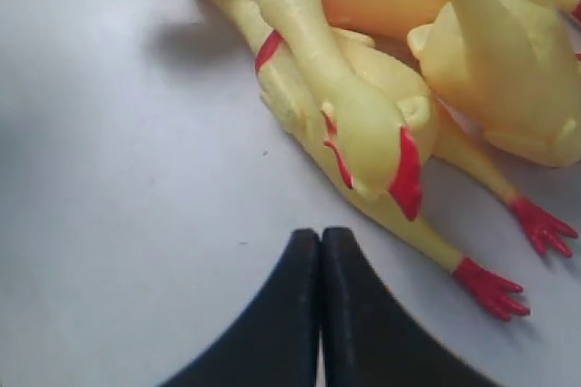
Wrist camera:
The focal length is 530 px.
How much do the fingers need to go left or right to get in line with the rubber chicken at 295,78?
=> For the rubber chicken at 295,78: 0.5 in to the left.
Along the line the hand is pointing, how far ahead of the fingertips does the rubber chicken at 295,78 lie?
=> 8.5 in ahead.
